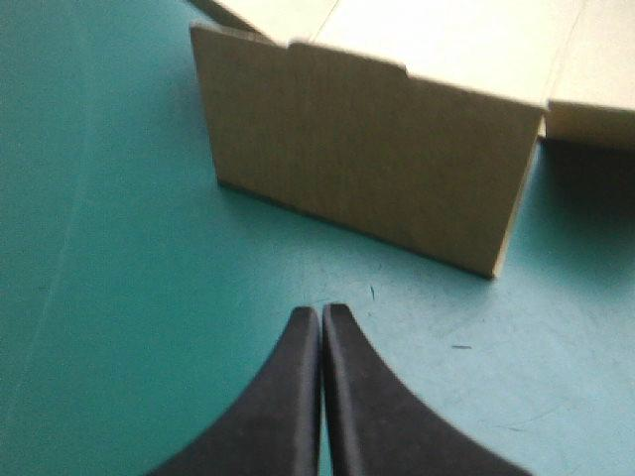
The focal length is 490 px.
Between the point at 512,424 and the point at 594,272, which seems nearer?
the point at 512,424

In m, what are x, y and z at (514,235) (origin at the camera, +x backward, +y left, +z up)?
(-0.275, -0.112, -0.012)

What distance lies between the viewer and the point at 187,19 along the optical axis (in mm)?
431

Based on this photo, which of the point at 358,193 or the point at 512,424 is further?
the point at 358,193

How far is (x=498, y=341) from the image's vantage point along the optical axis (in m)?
0.243

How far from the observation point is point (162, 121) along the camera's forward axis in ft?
1.186

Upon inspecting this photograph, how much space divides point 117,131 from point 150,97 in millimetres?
38

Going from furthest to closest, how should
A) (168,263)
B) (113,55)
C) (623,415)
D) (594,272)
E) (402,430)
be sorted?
(113,55), (168,263), (594,272), (623,415), (402,430)

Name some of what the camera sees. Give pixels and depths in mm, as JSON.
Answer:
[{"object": "upright box wall", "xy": [367, 169], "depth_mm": 256}]

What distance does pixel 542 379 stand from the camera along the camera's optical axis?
0.759 feet

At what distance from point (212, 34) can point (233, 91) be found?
3.1 cm

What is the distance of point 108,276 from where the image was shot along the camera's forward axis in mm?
291

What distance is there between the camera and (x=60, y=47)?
427 mm

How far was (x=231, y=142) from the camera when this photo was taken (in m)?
0.290

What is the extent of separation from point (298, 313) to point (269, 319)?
15.9 centimetres

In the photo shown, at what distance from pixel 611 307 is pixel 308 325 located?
208mm

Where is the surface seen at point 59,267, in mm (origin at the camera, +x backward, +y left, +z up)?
(-299, 153, -33)

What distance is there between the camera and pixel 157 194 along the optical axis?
322 mm
